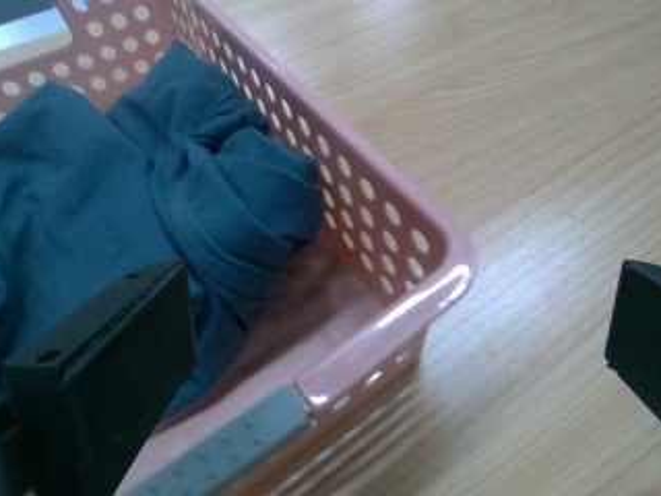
closer to viewer the grey handle strip @ (236, 447) vs the basket @ (379, 220) = grey handle strip
the cloth @ (79, 207) camera range (inches) = 8.8
the spot at pixel (356, 317) camera distance (inches) = 8.2
depth of the spot at pixel (426, 408) (inches) = 7.2
the spot at pixel (160, 195) distance from viewpoint (inches) = 8.0
distance camera to the spot at pixel (54, 476) (inches) = 2.4
the spot at pixel (162, 308) depth from viewpoint (inches) = 3.2
